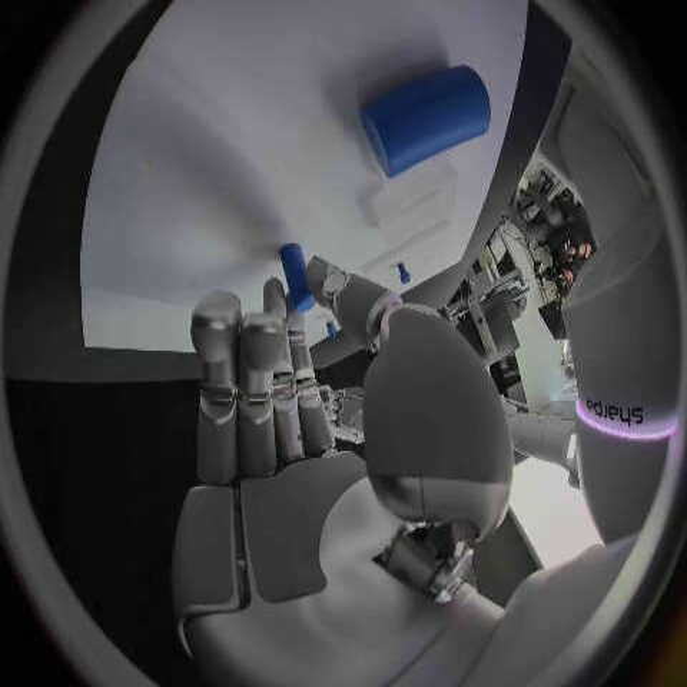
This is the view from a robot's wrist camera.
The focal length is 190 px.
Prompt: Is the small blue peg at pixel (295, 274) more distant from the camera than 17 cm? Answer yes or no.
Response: No

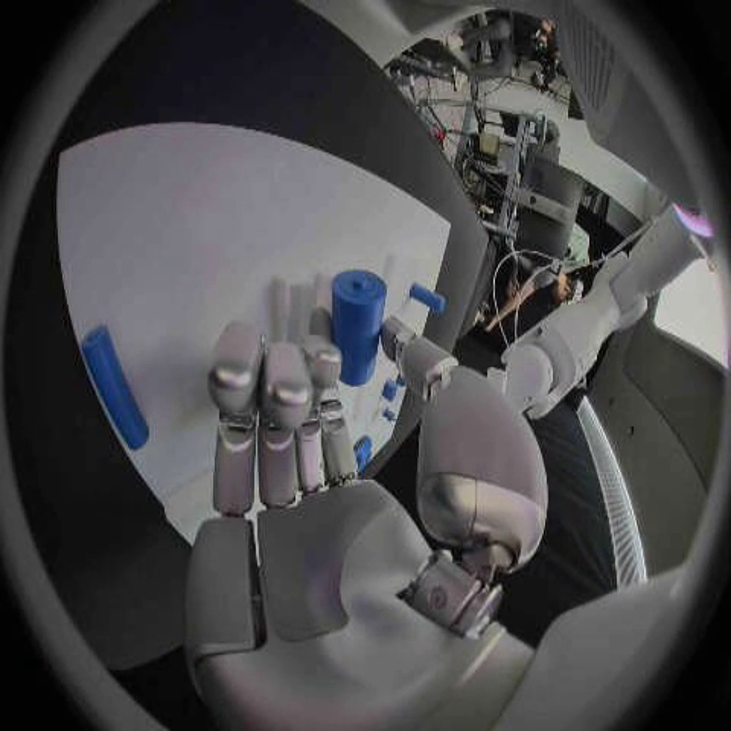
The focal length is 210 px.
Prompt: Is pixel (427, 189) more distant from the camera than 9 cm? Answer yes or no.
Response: Yes

